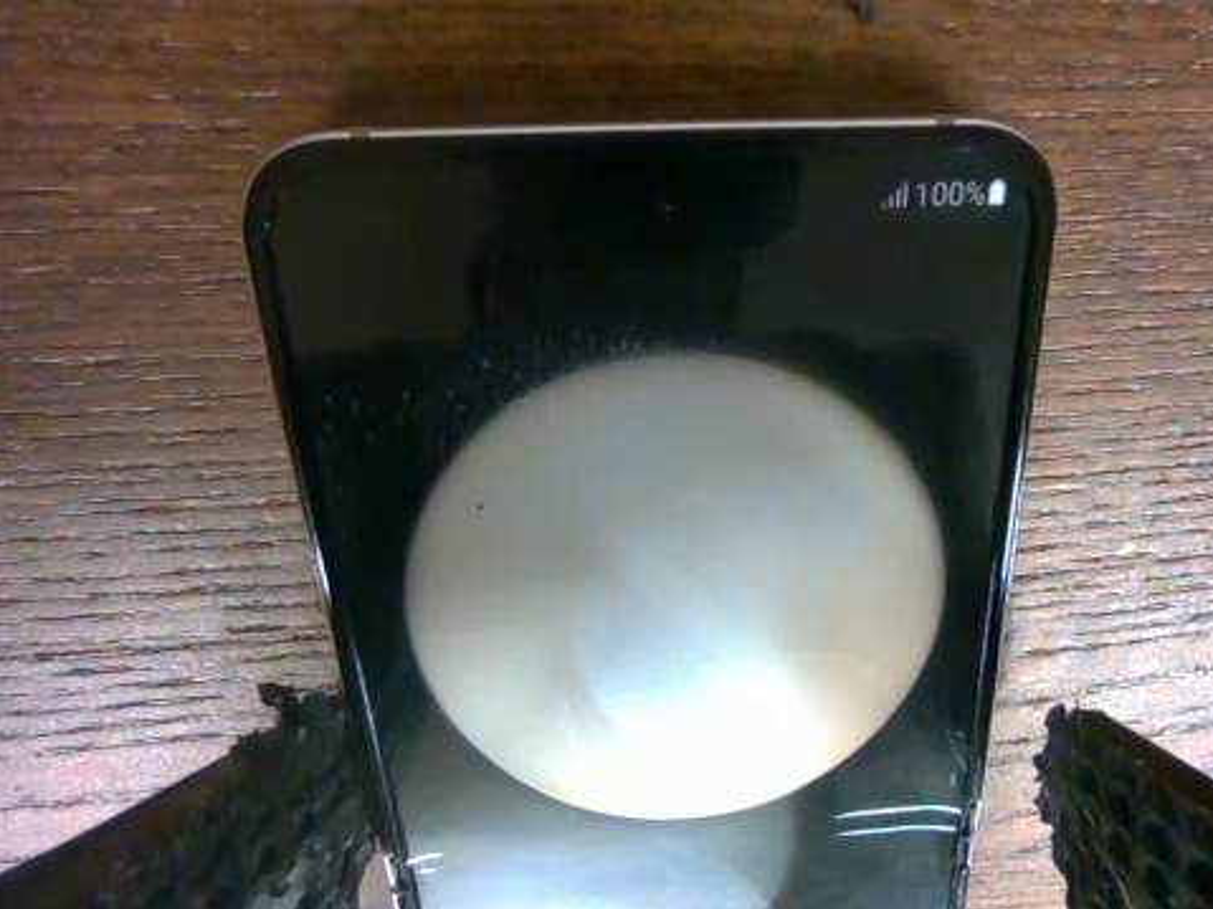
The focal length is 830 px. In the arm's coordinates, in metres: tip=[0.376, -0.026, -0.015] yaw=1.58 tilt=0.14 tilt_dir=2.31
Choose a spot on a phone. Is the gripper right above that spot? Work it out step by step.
Phone: at (505, 274)
Going straight down, the gripper lands at: (719, 747)
Offset right in the picture ≈ -0.020 m
Offset up in the picture ≈ 0.054 m
Picture right, in the arm's axes = (cos(yaw), sin(yaw)) = (cos(1.58), sin(1.58)) = (-0.009, 1.000)
Picture up, in the arm's axes = (-sin(yaw), cos(yaw)) = (-1.000, -0.009)
Move = offset right × picture right + offset up × picture up = -0.020 × (-0.009, 1.000) + 0.054 × (-1.000, -0.009) = (-0.054, -0.020) m
New position = tip + move = (0.376, -0.026) + (-0.054, -0.020) = (0.322, -0.046) m
Distance to move = √((-0.054)² + (-0.020)²) = 0.058 m
Lined up (within 0.02 m)? 0.058 ≥ 0.02, so no
